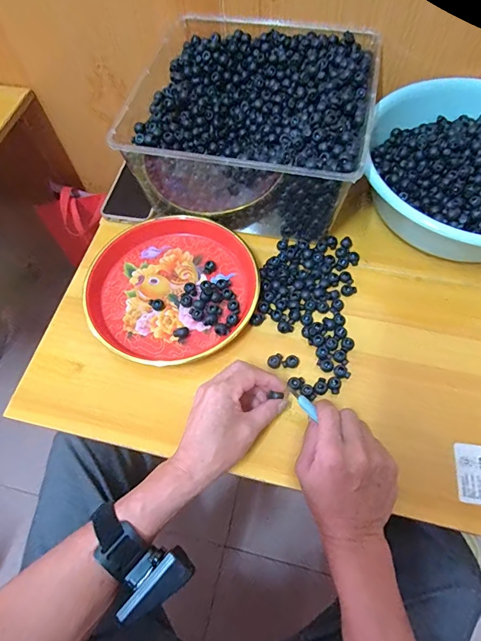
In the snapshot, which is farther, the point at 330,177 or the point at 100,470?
the point at 100,470

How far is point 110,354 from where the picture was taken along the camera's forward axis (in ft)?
1.606

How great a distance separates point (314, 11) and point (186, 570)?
65.6cm

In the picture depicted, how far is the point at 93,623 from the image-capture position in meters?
0.330

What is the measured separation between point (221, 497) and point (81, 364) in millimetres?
498

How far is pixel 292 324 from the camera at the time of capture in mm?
495

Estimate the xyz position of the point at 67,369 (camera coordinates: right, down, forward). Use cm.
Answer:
(-20.9, 6.0, 48.0)

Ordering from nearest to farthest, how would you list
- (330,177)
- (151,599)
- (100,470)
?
(151,599) < (330,177) < (100,470)

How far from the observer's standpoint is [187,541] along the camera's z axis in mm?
799

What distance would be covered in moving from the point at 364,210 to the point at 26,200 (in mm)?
740

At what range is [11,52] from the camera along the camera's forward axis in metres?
0.692

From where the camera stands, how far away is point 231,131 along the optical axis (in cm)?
55.4

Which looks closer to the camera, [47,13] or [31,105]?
[47,13]

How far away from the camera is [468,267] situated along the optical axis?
1.723ft

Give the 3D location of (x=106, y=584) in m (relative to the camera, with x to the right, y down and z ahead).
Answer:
(-0.112, 0.222, 0.334)

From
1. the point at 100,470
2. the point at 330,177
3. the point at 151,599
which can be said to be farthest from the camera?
the point at 100,470

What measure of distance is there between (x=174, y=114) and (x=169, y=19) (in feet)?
0.514

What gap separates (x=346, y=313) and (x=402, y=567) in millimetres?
333

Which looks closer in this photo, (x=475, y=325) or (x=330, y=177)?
(x=330, y=177)

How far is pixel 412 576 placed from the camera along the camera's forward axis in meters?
0.493

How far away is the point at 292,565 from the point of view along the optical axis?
0.762 m

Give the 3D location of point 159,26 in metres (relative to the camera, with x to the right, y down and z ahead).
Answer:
(-0.115, -0.420, 0.568)

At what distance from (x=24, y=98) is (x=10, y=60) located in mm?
82
